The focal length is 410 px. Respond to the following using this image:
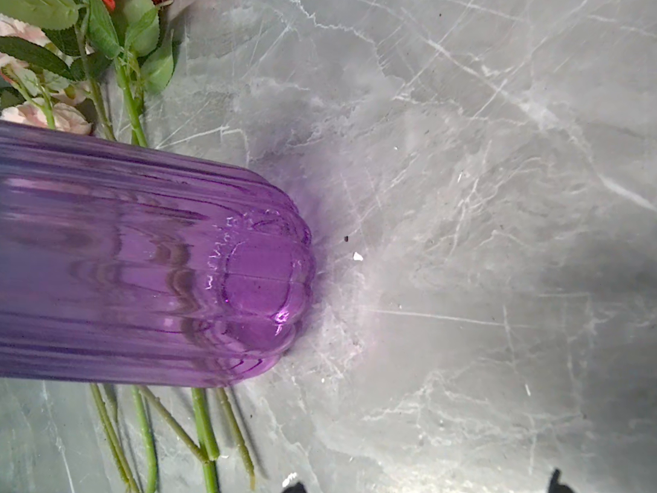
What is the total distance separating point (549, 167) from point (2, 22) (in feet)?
1.450

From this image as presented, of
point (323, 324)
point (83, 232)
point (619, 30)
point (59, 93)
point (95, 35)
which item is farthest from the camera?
point (59, 93)

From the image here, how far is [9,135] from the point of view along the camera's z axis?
169mm

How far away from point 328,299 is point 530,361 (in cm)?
10.6

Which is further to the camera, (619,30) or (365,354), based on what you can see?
(365,354)

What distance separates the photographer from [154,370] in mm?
192

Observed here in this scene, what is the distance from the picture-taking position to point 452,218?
171 millimetres

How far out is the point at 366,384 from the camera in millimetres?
189

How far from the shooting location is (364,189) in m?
0.208

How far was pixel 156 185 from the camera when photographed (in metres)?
0.179

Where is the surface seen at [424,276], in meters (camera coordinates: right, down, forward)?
(0.044, 0.013, 0.176)

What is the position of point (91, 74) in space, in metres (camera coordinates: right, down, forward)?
(-0.188, -0.132, 0.400)

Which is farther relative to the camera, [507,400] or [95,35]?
[95,35]

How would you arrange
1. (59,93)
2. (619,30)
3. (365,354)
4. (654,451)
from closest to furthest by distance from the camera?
1. (654,451)
2. (619,30)
3. (365,354)
4. (59,93)

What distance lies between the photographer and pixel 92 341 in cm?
17.7

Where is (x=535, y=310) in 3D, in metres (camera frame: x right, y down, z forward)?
(0.079, 0.023, 0.140)

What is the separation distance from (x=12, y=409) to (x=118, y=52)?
0.345 m

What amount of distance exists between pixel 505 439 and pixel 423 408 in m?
0.037

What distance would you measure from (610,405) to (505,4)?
0.159 meters

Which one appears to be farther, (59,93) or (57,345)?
(59,93)

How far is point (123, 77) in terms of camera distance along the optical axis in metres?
0.376

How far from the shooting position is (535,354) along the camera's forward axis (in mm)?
137

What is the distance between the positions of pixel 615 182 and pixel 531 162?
32 mm
